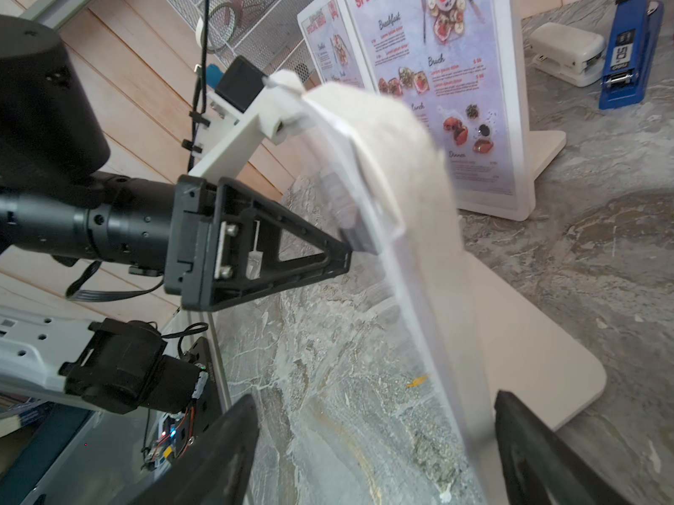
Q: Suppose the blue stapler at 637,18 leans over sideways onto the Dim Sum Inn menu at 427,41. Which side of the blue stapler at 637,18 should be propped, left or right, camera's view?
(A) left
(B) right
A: A
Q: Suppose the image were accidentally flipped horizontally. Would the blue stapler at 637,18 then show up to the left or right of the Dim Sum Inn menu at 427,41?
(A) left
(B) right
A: A
